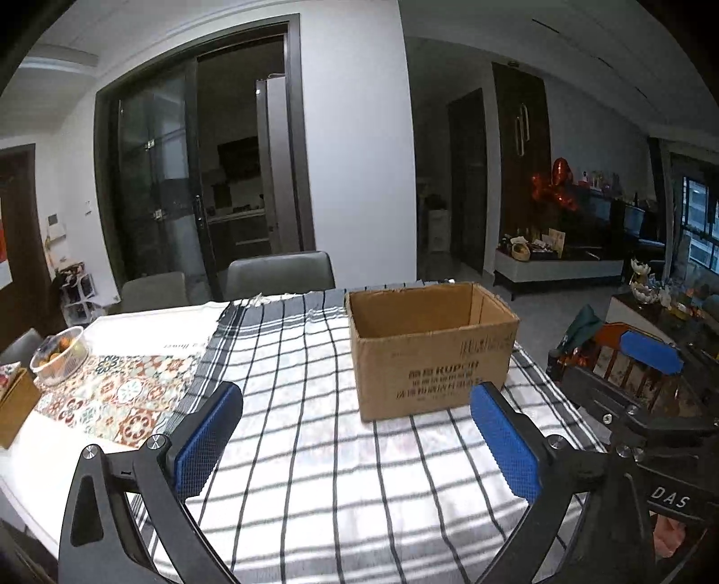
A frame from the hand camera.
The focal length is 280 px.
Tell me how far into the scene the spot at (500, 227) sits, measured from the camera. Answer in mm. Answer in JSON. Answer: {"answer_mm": 2339}
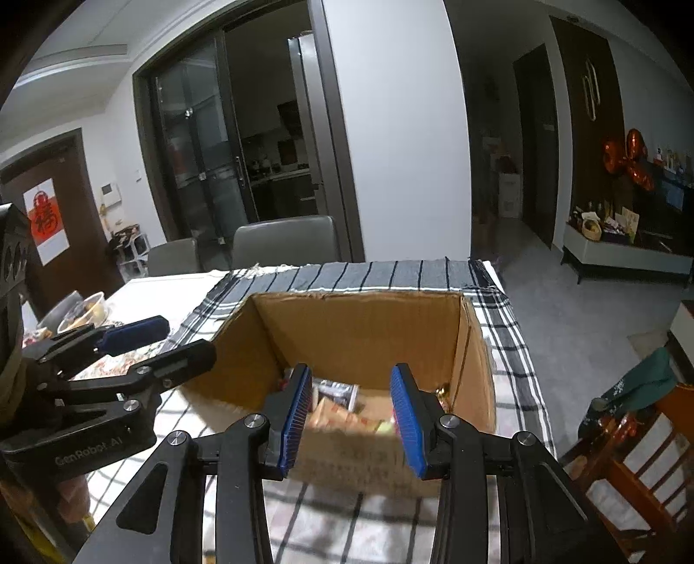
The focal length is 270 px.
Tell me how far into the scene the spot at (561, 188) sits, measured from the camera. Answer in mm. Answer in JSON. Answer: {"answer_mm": 1698}
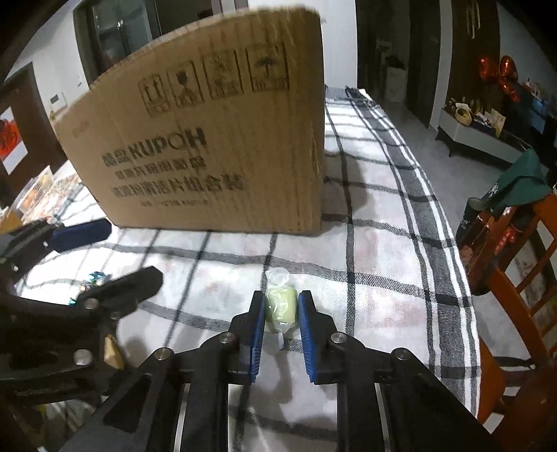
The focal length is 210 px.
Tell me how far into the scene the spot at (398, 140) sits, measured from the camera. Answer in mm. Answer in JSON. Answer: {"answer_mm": 249}
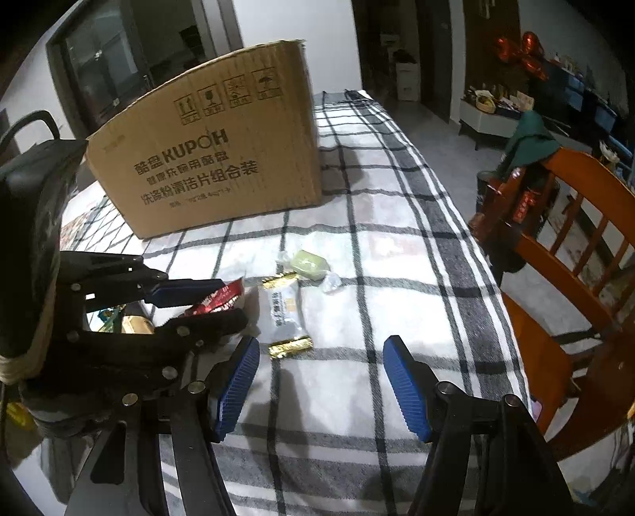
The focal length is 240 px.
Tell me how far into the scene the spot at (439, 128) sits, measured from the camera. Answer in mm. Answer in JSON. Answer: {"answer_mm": 1950}
